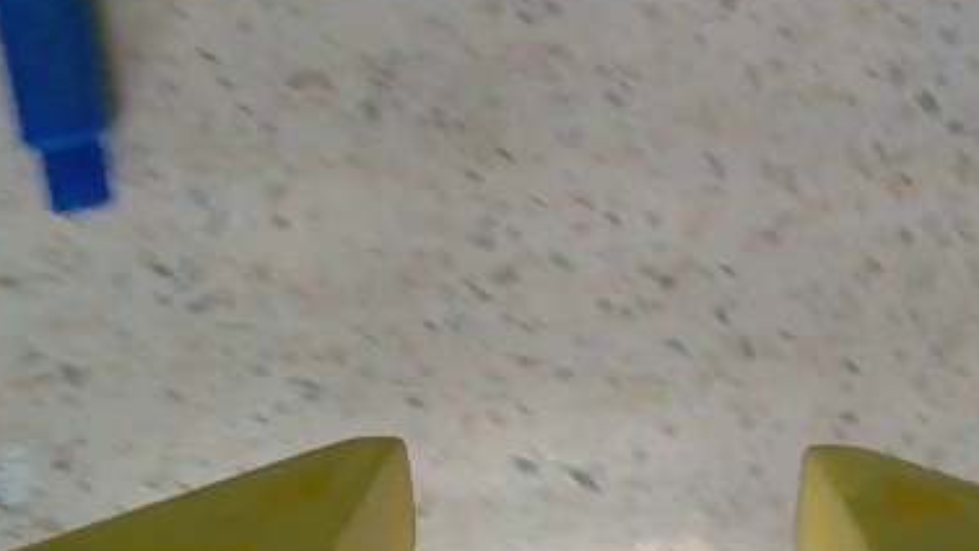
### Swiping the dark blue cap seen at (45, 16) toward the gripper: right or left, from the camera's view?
Right.

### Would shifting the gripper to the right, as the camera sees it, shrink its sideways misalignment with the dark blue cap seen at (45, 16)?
No.

